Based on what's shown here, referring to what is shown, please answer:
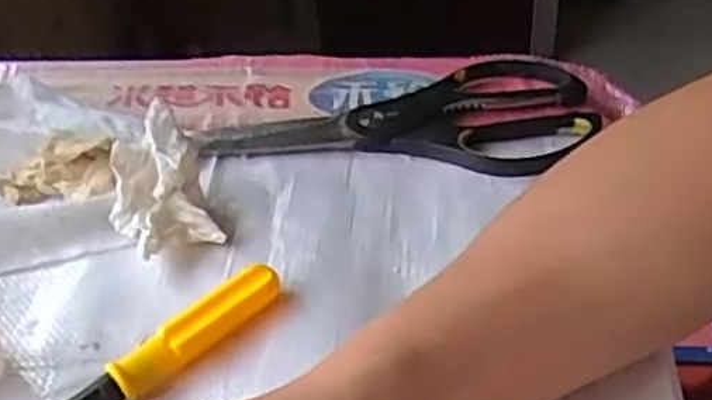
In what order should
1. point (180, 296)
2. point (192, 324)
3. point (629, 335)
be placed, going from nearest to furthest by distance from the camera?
point (629, 335)
point (192, 324)
point (180, 296)

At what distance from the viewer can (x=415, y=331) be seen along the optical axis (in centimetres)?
27.4

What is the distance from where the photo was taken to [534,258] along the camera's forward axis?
0.993 ft

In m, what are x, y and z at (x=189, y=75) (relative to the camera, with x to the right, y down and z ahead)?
(-0.104, -0.078, 0.529)

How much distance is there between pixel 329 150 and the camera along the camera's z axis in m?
0.455

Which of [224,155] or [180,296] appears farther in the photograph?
[224,155]

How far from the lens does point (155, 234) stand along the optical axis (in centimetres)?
39.4

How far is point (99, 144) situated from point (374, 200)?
0.143 meters

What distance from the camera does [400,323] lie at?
276 millimetres

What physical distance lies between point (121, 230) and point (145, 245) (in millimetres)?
31

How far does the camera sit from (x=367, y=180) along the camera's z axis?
0.439 meters

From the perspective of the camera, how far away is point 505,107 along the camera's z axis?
0.468 meters

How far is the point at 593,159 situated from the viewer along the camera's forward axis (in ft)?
1.132

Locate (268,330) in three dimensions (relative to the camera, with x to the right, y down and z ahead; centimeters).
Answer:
(-3.8, 5.6, 36.2)

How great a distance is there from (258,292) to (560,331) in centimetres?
13.3

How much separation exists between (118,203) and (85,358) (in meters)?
0.080

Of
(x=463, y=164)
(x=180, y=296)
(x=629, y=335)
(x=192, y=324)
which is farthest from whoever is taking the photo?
(x=463, y=164)

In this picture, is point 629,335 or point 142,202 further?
point 142,202

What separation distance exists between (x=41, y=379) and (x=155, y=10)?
1.706 meters

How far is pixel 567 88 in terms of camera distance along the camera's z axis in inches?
18.77

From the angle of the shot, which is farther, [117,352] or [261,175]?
[261,175]

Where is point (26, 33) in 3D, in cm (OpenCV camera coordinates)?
(-51.9, -26.2, 133.8)

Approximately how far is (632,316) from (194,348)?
17.4cm
